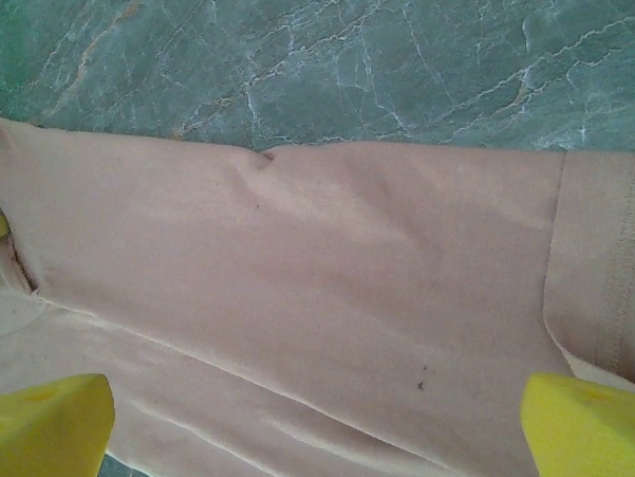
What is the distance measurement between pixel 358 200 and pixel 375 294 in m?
0.04

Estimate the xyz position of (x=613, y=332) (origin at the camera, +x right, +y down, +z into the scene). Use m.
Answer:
(0.110, 0.035, 0.153)

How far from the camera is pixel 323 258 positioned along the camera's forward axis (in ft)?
0.68

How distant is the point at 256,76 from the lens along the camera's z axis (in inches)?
8.89

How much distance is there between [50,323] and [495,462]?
32.9 cm

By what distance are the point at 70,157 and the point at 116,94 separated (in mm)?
64

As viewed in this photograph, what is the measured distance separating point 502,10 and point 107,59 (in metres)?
0.25

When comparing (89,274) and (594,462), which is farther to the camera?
(89,274)

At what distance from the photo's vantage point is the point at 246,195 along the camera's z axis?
0.23 meters

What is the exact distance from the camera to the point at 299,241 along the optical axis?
215 mm

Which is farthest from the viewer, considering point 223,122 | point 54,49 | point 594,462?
point 54,49

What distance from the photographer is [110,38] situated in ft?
0.93

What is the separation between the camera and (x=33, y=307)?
339 millimetres

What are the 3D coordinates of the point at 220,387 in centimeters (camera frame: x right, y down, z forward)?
(-5.8, 8.9, 24.5)

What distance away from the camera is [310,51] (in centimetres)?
21.0

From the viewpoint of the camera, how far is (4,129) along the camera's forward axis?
34.3 centimetres

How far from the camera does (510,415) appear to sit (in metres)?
0.17

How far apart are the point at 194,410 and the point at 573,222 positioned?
0.751 ft

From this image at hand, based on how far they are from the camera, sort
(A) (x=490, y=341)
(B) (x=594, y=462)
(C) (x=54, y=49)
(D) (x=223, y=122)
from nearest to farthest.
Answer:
(B) (x=594, y=462) → (A) (x=490, y=341) → (D) (x=223, y=122) → (C) (x=54, y=49)

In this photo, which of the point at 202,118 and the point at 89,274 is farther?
the point at 89,274

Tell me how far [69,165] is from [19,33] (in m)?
0.13

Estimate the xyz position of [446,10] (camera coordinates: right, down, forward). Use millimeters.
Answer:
(56, -99, 178)

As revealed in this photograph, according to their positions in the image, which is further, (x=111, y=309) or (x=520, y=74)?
(x=111, y=309)
